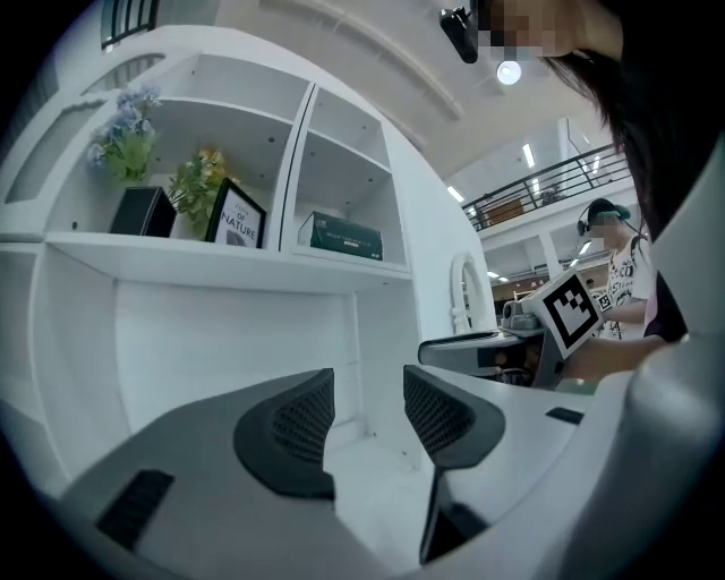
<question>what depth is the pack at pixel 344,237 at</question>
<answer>roughly 30.8 centimetres</answer>
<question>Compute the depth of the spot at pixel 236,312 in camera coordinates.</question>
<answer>roughly 36.3 centimetres</answer>
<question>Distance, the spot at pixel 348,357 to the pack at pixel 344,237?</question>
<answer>roughly 38.7 centimetres</answer>
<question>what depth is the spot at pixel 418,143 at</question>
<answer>roughly 385.7 centimetres</answer>
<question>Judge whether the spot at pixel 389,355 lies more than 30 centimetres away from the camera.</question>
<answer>yes</answer>
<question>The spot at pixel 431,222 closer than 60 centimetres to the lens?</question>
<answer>no</answer>
